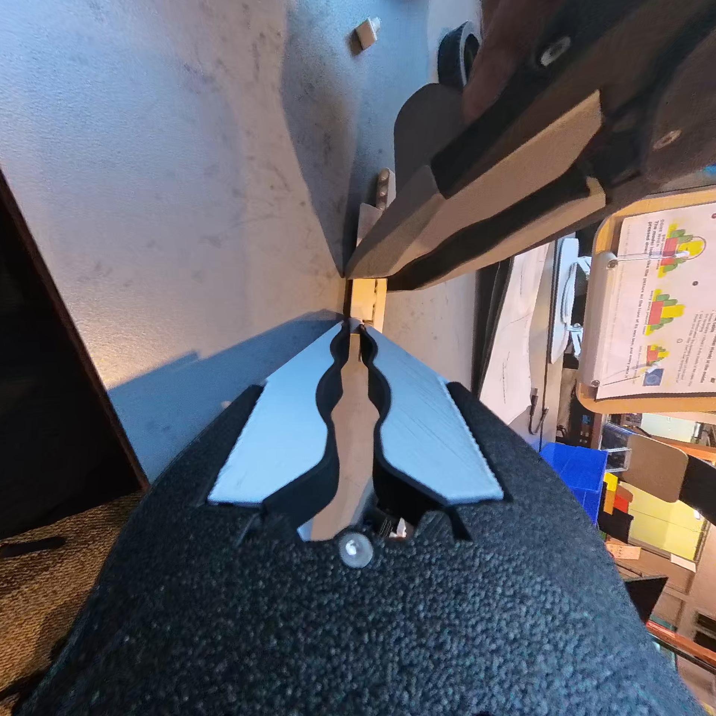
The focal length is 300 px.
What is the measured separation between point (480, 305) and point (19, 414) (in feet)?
1.041

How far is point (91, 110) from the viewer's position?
0.256ft

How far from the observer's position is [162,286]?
0.312ft

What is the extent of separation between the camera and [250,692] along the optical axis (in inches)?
1.48

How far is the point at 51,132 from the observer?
0.241ft

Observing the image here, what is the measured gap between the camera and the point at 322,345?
116 mm

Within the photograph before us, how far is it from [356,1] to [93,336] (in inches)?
7.00

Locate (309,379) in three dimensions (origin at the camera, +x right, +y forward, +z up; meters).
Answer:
(-0.016, 0.099, -0.007)

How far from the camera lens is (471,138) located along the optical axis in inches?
3.33

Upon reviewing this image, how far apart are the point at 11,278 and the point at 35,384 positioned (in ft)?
0.217

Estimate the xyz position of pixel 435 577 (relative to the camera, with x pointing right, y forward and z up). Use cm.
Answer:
(1.2, 4.8, -3.5)

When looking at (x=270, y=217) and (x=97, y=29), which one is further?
(x=270, y=217)

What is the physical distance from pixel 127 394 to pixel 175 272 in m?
0.041

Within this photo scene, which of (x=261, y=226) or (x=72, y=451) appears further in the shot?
(x=72, y=451)

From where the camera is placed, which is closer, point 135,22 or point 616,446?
point 135,22

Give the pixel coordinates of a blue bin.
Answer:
(573,478)

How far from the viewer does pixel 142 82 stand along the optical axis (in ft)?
0.279

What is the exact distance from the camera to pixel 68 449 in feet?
0.504
